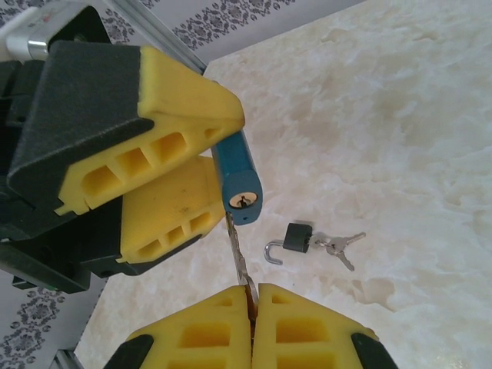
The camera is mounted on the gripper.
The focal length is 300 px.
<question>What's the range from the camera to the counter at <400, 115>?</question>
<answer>34.4 cm</answer>
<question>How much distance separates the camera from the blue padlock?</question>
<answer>10.0 cm</answer>
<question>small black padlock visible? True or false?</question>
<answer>true</answer>
